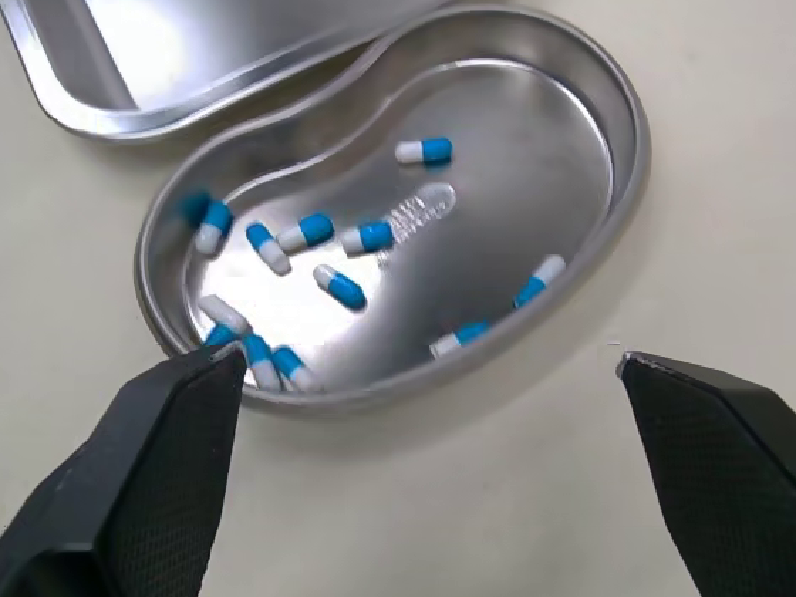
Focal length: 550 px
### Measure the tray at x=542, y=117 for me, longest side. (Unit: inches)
6.8

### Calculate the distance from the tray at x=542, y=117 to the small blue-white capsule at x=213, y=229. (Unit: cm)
13.2

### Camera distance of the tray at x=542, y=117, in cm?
21.2

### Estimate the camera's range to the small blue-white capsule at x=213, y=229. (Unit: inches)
7.8

